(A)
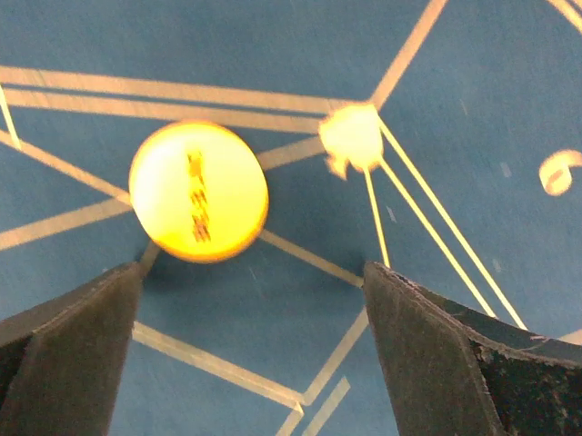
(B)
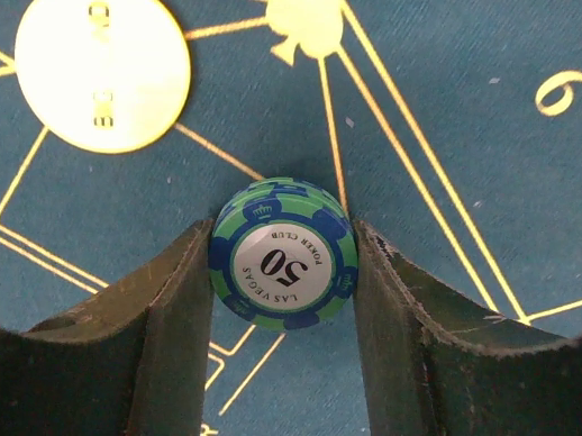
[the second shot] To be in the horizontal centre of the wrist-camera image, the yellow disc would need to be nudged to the right.
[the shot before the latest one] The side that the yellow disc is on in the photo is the left.
